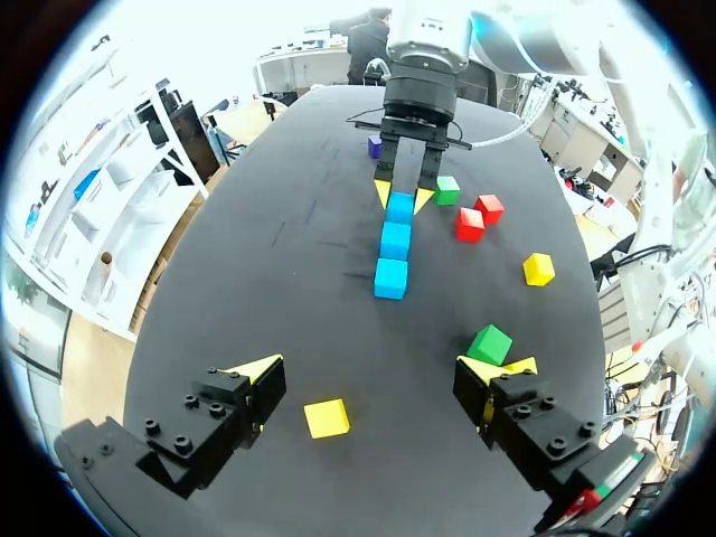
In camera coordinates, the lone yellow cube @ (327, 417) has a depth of 16.5 centimeters.
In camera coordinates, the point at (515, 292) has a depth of 25.0 centimeters.
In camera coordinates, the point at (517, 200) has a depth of 32.7 centimeters.
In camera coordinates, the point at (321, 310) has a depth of 24.1 centimeters.
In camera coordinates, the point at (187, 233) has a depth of 29.6 centimeters.
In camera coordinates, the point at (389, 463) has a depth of 16.6 centimeters.
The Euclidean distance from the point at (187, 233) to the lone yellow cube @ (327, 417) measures 34.4 centimeters.
